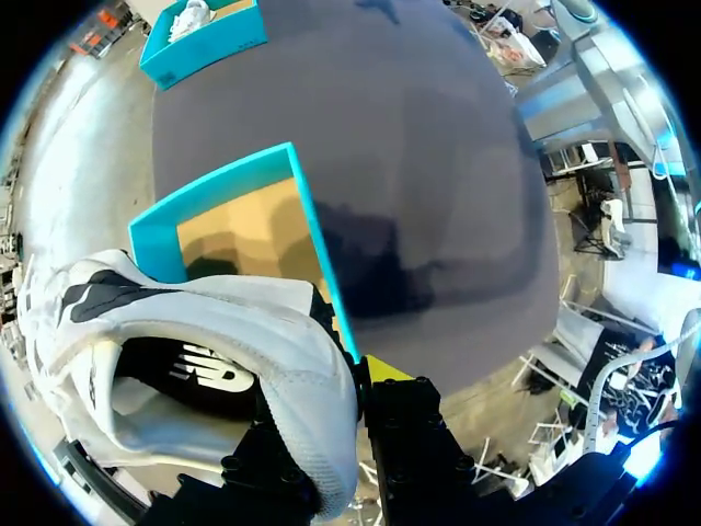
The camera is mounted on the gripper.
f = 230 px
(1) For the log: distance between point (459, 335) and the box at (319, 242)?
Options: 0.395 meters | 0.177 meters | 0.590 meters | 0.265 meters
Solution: 0.395 meters
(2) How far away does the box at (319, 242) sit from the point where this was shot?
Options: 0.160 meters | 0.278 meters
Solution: 0.278 meters
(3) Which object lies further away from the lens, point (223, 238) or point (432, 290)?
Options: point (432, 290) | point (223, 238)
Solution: point (432, 290)
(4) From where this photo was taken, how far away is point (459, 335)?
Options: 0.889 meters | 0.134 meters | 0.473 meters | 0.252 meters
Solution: 0.473 meters
